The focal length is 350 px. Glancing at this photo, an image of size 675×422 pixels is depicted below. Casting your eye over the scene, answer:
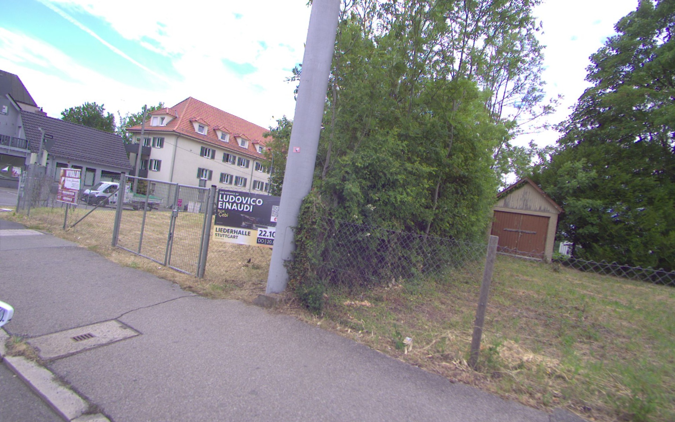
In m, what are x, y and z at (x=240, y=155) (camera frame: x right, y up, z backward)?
(-15.00, 9.51, -52.92)

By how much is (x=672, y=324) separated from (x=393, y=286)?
17.7ft

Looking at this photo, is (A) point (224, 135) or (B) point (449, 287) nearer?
(B) point (449, 287)

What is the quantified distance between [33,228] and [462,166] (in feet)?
34.5

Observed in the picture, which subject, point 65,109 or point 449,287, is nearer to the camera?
point 449,287

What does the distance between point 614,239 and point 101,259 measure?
1899 cm

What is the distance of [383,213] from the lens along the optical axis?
224 inches

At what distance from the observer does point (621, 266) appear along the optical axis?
1520cm

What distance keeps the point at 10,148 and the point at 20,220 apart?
94.1ft

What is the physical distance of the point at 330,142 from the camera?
530cm

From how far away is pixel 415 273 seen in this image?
23.3ft

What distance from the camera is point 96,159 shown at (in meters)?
36.5

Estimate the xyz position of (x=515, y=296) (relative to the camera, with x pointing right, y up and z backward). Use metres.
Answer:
(3.76, -1.55, -7.40)

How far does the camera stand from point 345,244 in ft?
16.7

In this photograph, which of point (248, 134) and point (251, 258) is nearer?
point (251, 258)

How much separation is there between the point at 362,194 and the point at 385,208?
0.61 metres

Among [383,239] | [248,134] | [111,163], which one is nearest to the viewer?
[383,239]

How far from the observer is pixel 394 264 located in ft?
23.8

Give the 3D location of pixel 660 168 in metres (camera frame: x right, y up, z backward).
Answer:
(13.78, 2.12, -14.89)

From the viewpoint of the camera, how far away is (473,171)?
315 inches

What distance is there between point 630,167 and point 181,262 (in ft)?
59.6

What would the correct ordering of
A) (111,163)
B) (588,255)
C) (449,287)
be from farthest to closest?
(111,163)
(588,255)
(449,287)

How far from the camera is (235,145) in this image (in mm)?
52461
